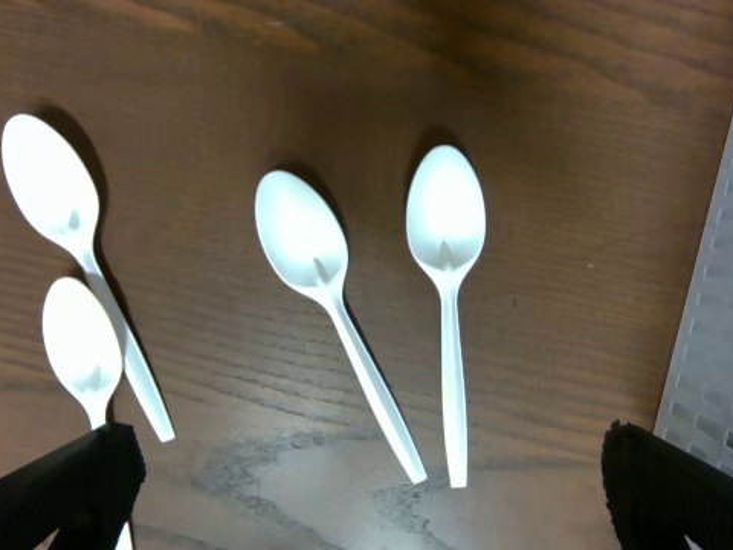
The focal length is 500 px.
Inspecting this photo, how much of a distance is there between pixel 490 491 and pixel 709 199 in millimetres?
182

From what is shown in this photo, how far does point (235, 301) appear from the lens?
24.5cm

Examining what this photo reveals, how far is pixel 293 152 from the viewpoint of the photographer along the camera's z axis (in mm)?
241

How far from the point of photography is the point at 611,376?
0.248 m

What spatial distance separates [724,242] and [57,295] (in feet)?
1.033

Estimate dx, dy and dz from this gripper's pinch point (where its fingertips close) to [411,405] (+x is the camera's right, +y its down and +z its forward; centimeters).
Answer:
(2.4, 3.1, 15.3)

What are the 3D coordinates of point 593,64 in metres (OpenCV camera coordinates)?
(0.110, -0.102, 0.240)

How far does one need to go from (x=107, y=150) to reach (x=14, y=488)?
21.2cm

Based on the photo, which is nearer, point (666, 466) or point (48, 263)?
point (666, 466)

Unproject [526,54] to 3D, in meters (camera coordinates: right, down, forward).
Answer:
(0.077, -0.107, 0.240)

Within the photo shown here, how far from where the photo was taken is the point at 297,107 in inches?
9.46

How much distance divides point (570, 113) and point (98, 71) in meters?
0.231

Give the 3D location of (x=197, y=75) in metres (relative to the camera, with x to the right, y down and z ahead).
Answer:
(-0.082, -0.097, 0.239)

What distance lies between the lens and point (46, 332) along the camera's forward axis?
0.775ft

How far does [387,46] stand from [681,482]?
22.1 cm

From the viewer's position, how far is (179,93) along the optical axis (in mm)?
240

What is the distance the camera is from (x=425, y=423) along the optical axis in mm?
249

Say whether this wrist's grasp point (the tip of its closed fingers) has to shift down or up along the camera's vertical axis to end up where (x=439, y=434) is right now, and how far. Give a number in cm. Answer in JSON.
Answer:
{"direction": "down", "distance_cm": 4.6}

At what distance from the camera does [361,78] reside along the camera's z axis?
0.240 meters

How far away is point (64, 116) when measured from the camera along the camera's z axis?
24.0 cm

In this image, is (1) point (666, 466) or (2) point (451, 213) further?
(2) point (451, 213)

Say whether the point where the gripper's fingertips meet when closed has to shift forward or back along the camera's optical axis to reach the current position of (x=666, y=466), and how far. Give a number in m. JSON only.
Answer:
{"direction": "back", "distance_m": 0.019}

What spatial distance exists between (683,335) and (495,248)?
0.103 m

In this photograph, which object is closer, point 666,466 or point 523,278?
point 666,466

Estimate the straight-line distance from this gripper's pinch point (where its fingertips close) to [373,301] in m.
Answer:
0.152
